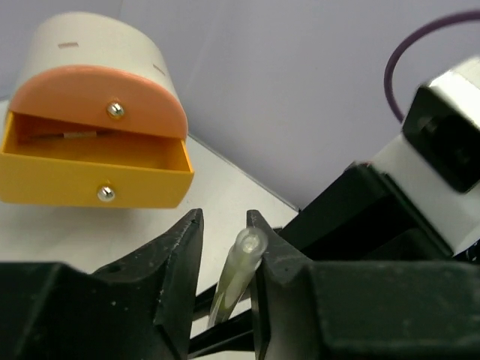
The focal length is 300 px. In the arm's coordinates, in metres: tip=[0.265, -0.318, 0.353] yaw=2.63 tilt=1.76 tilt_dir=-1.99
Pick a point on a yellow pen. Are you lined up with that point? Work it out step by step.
Yellow pen: at (244, 251)
Going straight down, the gripper lands: below the picture
Error right in the picture ≈ -0.008 m
Error up in the picture ≈ -0.053 m, ignoring height (the point only appears above the landing spot because of the viewpoint)
Picture right, in the arm's axes = (cos(yaw), sin(yaw)) = (cos(2.63), sin(2.63)) = (-0.872, 0.490)
Picture up, in the arm's axes = (-sin(yaw), cos(yaw)) = (-0.490, -0.872)
Move = error right · picture right + error up · picture up = -0.008 · (-0.872, 0.490) + (-0.053) · (-0.490, -0.872) = (0.033, 0.042) m
Goal = tip + move = (0.265, -0.318) + (0.033, 0.042) = (0.298, -0.276) m
Distance to move = √(0.033² + 0.042²) = 0.053 m
Lined up (within 0.02 m)? 0.053 ≥ 0.02, so no
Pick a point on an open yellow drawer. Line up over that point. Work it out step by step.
Open yellow drawer: at (90, 187)
Going straight down, the gripper lands: below the picture
Error right in the picture ≈ -0.106 m
Error up in the picture ≈ 0.168 m
Picture right, in the arm's axes = (cos(yaw), sin(yaw)) = (cos(2.63), sin(2.63)) = (-0.872, 0.490)
Picture up, in the arm's axes = (-sin(yaw), cos(yaw)) = (-0.490, -0.872)
Move = error right · picture right + error up · picture up = -0.106 · (-0.872, 0.490) + 0.168 · (-0.490, -0.872) = (0.010, -0.198) m
Goal = tip + move = (0.265, -0.318) + (0.010, -0.198) = (0.275, -0.516) m
Distance to move = √(0.010² + (-0.198)²) = 0.198 m
Lined up before moving (within 0.02 m)? 0.198 ≥ 0.02, so no
